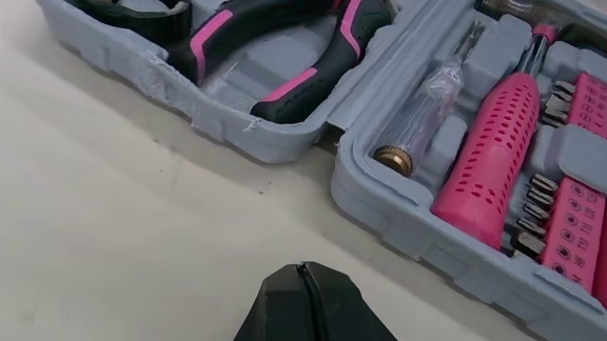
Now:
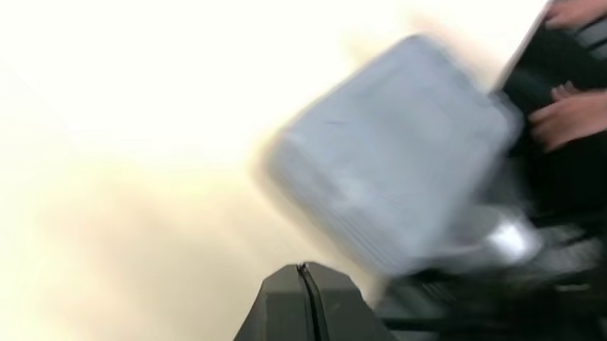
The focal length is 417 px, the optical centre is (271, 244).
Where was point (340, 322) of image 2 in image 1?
on the gripper
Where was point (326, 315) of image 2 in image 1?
on the gripper
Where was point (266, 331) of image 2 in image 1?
on the gripper
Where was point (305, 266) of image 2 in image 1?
on the gripper
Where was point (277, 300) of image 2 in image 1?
on the gripper
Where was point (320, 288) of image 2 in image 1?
on the gripper
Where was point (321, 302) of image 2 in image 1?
on the gripper
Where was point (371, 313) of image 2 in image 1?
on the gripper
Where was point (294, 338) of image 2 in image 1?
on the gripper
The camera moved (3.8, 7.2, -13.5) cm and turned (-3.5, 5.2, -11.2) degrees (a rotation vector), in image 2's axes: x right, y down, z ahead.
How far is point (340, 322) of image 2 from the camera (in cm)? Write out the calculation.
In image 1: it moves with the camera, so can't triangulate
Depth by eye ~ 6.7 cm
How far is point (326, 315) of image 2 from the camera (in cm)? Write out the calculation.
In image 1: it moves with the camera, so can't triangulate
Depth by eye ~ 6.8 cm
